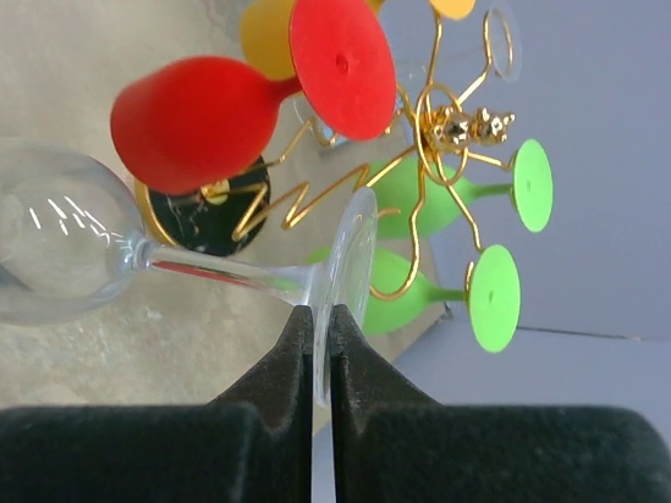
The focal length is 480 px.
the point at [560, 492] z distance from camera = 30 mm
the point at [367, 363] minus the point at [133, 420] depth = 60 mm
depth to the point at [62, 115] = 415 mm
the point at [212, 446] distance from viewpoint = 32 mm
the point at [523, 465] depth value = 31 mm
